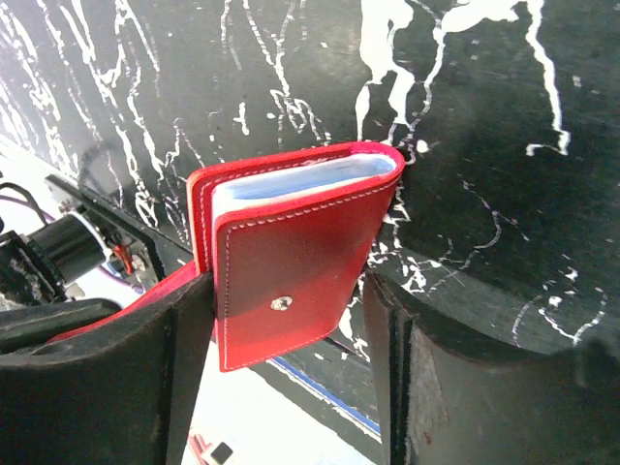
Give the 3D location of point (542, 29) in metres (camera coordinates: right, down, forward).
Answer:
(0.060, -0.053, 0.097)

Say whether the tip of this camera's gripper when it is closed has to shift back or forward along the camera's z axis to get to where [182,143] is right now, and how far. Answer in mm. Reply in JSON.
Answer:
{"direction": "forward", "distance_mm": 79}

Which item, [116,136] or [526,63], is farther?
[116,136]

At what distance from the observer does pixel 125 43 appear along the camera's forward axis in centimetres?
21.0

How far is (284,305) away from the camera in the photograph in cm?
15.7

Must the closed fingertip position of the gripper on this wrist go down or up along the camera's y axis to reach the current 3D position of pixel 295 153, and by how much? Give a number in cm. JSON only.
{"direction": "up", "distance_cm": 4.5}

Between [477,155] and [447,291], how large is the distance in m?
0.064

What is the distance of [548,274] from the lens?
0.132 m

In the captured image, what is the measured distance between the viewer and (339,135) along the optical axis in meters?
0.155

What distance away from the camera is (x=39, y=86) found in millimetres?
315

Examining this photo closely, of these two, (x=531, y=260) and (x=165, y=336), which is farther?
(x=531, y=260)

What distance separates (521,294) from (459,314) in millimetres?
31

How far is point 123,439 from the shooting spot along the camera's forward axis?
70mm

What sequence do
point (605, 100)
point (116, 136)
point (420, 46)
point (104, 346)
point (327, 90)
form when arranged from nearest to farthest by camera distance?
point (104, 346)
point (605, 100)
point (420, 46)
point (327, 90)
point (116, 136)

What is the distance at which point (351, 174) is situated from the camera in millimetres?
132

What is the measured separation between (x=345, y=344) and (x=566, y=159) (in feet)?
0.541

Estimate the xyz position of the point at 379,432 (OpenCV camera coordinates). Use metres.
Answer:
(0.049, 0.141, 0.273)

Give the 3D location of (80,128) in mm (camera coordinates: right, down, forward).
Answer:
(-188, -88, 309)

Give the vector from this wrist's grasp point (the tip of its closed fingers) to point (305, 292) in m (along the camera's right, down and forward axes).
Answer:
(0.006, 0.006, 0.008)

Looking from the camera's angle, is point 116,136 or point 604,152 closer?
point 604,152

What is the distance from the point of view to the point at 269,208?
4.47 inches

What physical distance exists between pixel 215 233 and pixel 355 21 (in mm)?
84

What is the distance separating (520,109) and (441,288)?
0.081m

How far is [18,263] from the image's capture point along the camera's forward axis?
1.079 feet

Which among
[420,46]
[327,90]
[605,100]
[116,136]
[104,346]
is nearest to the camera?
[104,346]

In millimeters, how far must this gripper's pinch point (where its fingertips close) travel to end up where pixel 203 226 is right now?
41
